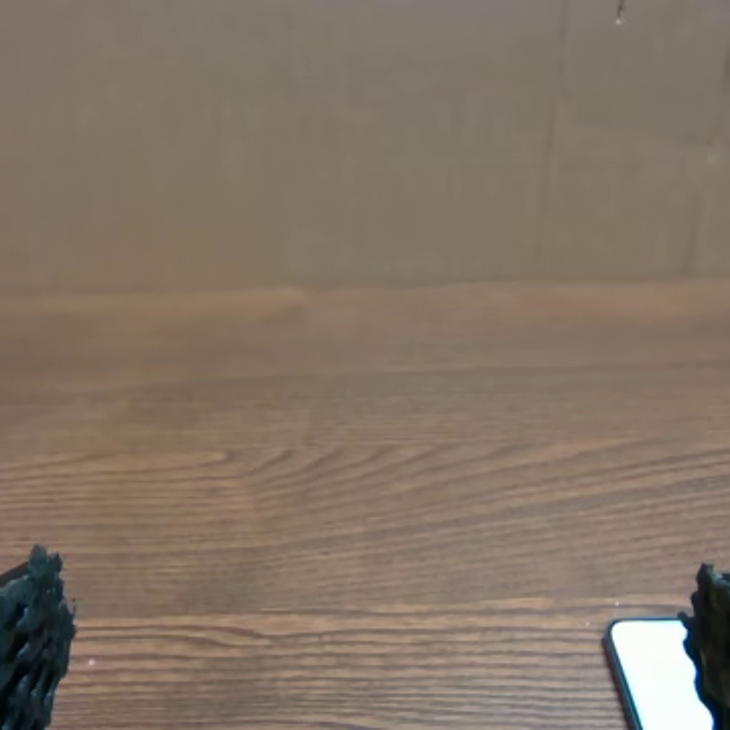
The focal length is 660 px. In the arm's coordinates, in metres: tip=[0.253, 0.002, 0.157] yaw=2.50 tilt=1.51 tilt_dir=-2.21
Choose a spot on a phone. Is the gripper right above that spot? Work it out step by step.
Phone: at (651, 662)
Spot straight below the gripper: below the picture
Error right in the picture ≈ 0.109 m
Error up in the picture ≈ 0.106 m
Picture right, in the arm's axes = (cos(yaw), sin(yaw)) = (cos(2.50), sin(2.50)) = (-0.801, 0.598)
Picture up, in the arm's axes = (-sin(yaw), cos(yaw)) = (-0.598, -0.801)
Move = error right * picture right + error up * picture up = 0.109 * (-0.801, 0.598) + 0.106 * (-0.598, -0.801) = (-0.151, -0.020) m
Goal = tip + move = (0.253, 0.002) + (-0.151, -0.020) = (0.102, -0.018) m
Length of the move = sqrt((-0.151)^2 + (-0.020)^2) = 0.152 m
Lined up (within 0.02 m)? 0.152 >= 0.02, so no
